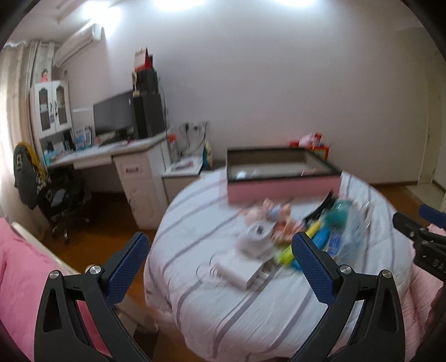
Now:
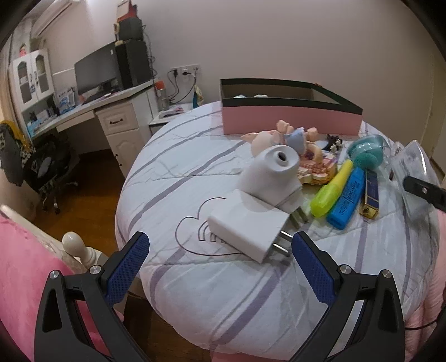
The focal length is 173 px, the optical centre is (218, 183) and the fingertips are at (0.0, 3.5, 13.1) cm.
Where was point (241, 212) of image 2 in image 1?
[235, 260]
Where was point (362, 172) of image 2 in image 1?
[328, 229]
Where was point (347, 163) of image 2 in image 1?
[315, 223]
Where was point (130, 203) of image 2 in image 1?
[163, 252]
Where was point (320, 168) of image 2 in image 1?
[290, 231]
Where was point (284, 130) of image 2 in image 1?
[267, 207]
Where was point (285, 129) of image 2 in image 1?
[267, 207]
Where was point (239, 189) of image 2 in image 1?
[235, 247]
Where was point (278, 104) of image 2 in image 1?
[268, 182]
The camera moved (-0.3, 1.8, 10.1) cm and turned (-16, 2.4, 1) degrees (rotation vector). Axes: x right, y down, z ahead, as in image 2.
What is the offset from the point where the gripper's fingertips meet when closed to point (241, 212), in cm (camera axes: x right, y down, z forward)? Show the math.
In image 1: (235, 260)
Lens distortion: too large to triangulate
Depth: about 12.0 cm
Right of the camera = (x - centre x) * depth / focal length = (241 - 218) * 12.0 / 173 = 1.6 cm
Down from the camera = (y - centre y) * depth / focal length = (212 - 183) * 12.0 / 173 = 2.0 cm
Offset = (right, down, depth) - fingertips = (1.6, 2.0, 12.0) - (0.0, 3.5, 13.1) = (1.6, -1.5, -1.1) cm
Between the fingers? maybe
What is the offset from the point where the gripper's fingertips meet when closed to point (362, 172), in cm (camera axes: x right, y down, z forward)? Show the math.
In image 1: (328, 229)
Lens distortion: too large to triangulate
Depth: about 15.6 cm
Right of the camera: about 17.6 cm
Down from the camera: about -1.3 cm
Offset = (right, down, depth) - fingertips = (17.6, -1.3, 15.6) - (0.0, 3.5, 13.1) = (17.6, -4.8, 2.5) cm
Between the fingers? no
